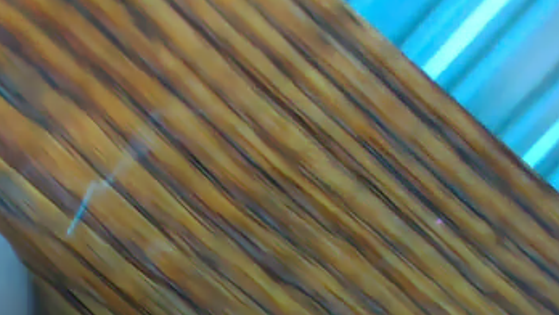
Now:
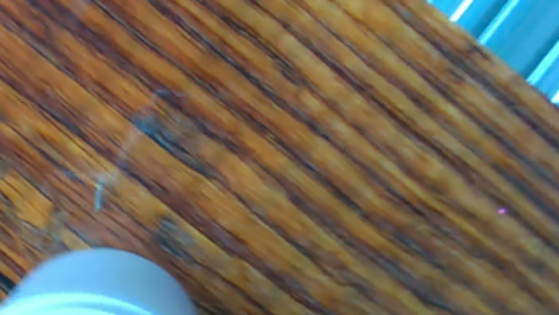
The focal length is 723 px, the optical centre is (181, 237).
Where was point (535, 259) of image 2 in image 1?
[396, 240]
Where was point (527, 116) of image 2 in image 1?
[397, 87]
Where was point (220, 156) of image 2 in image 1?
[65, 110]
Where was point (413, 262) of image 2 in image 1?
[267, 237]
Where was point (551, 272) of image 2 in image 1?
[412, 257]
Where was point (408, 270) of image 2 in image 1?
[262, 246]
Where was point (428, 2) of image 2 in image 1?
out of view
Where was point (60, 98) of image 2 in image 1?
out of view
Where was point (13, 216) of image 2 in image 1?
out of view
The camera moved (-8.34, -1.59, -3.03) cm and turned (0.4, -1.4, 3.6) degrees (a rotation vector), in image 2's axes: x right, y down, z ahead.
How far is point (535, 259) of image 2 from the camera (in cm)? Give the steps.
Match in image 1: (396, 240)
Lens distortion: small
With the camera's turn undone = (396, 240) rotated by (-0.4, 1.4, -3.6) degrees = (415, 231)
Parallax in x = 415 - 535 = -120 px
Pixels from centre = 415 - 181 = 234 px
Depth = (focal length · move right - pixels from centre · move ahead) / parallax = (723 · (-8.34) - 234 · (-3.03)) / (-120) = (-6029.82 - (-709.02)) / (-120) = -5320.8 / (-120) = 44.3 cm
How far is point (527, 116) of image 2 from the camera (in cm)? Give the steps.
Match in image 1: (397, 87)
Lens distortion: small
With the camera's turn undone = (397, 87) rotated by (-0.4, 1.4, -3.6) degrees = (406, 77)
Parallax in x = 406 - 527 = -121 px
Pixels from centre = 406 - 181 = 225 px
Depth = (focal length · move right - pixels from centre · move ahead) / parallax = (723 · (-8.34) - 225 · (-3.03)) / (-121) = (-6029.82 - (-681.75)) / (-121) = -5348.07 / (-121) = 44.2 cm
